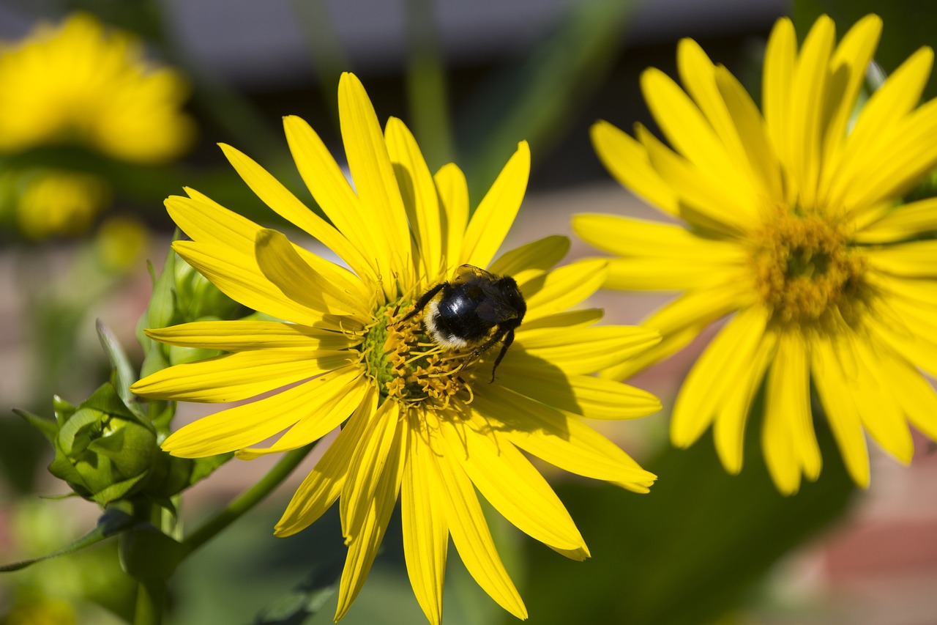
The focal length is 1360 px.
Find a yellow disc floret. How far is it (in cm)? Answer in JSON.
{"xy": [808, 268], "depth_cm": 22.8}
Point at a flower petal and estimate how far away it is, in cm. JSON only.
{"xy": [239, 374], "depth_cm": 17.8}
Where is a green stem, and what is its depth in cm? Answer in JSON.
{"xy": [247, 500], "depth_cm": 18.3}
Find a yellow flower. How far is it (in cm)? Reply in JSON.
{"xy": [395, 360], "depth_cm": 20.0}
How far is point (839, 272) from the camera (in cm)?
22.7
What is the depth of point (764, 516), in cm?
25.8
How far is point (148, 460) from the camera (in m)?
0.177
